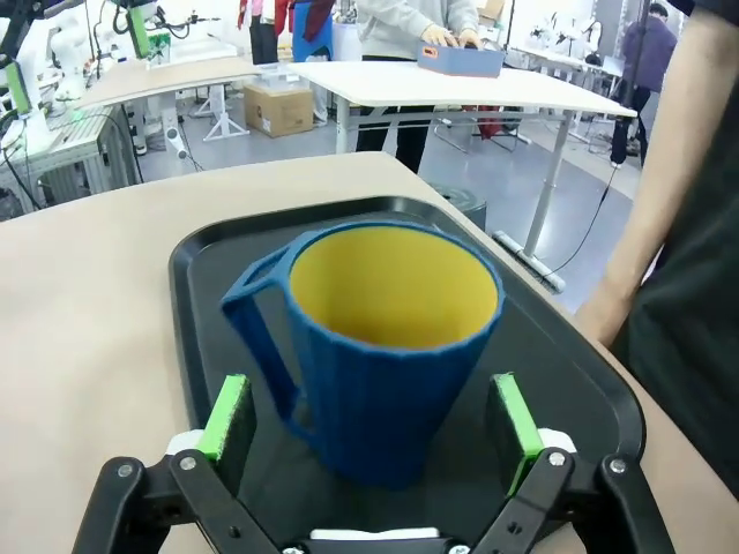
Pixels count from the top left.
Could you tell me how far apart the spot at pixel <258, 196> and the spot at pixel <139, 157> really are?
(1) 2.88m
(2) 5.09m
1
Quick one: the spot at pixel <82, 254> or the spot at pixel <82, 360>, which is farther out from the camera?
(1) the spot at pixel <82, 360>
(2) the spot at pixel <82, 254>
2
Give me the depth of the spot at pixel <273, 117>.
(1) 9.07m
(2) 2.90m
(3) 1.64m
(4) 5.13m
2
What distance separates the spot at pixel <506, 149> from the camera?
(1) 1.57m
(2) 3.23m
2
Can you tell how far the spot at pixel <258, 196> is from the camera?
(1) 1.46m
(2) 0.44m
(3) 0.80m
2
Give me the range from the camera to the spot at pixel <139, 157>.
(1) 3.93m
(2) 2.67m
2
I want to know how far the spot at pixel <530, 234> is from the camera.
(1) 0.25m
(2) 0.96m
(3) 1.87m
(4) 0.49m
3
